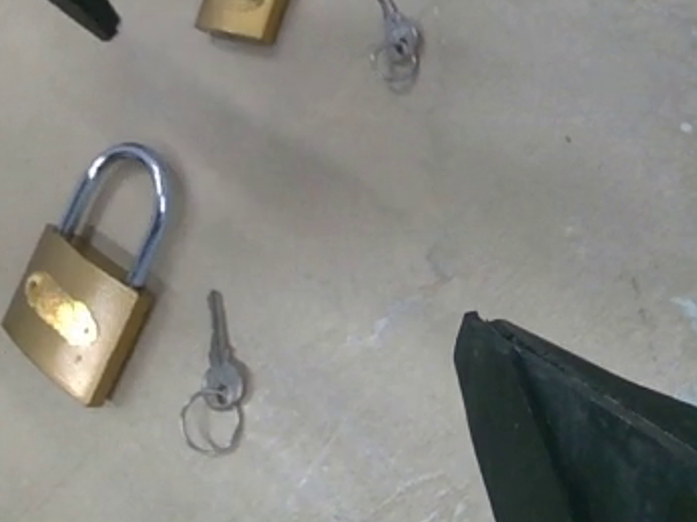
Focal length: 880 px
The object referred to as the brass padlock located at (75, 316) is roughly 4.0 inches long.
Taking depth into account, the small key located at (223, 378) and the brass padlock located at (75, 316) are 2.8 inches apart.
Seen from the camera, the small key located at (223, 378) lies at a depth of 12.5 inches.
